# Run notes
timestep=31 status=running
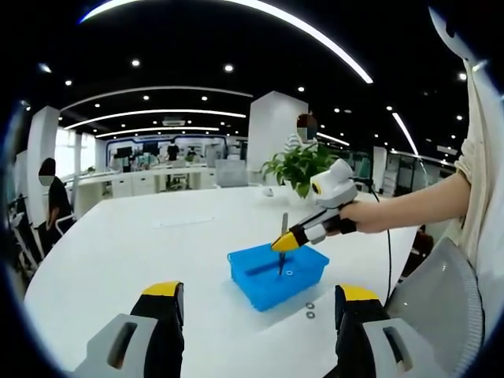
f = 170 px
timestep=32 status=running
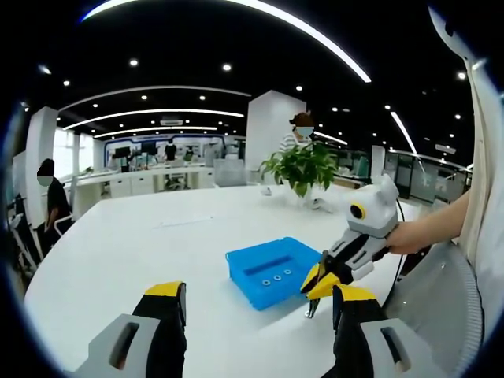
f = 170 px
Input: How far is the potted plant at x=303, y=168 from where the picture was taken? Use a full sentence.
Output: Along the camera's viewing axis, the potted plant at x=303, y=168 is 701 millimeters out.
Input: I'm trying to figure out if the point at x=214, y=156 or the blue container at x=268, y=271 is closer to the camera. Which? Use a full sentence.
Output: Depth-wise, of the point at x=214, y=156 and the blue container at x=268, y=271, the nearer is the blue container at x=268, y=271.
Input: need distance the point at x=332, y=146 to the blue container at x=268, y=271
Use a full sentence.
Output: distance from the point at x=332, y=146 to the blue container at x=268, y=271 is roughly 5180 millimeters
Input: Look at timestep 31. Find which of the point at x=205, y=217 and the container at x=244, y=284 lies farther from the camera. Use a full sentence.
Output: From the camera's viewpoint, the farther of the point at x=205, y=217 and the container at x=244, y=284 is the point at x=205, y=217.
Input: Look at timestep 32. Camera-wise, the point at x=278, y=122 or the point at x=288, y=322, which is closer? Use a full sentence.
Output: Depth-wise, of the point at x=278, y=122 and the point at x=288, y=322, the nearer is the point at x=288, y=322.
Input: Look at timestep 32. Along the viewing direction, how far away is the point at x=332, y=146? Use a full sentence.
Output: The point at x=332, y=146 lies at roughly 4619 millimeters from the camera.
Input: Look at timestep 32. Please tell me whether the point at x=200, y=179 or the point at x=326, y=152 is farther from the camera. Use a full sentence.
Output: Of the point at x=200, y=179 and the point at x=326, y=152, the more remote from the camera is the point at x=200, y=179.
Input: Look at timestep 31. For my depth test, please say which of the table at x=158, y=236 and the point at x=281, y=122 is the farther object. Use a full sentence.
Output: In terms of distance to the camera, between the table at x=158, y=236 and the point at x=281, y=122 the larger belongs to the point at x=281, y=122.
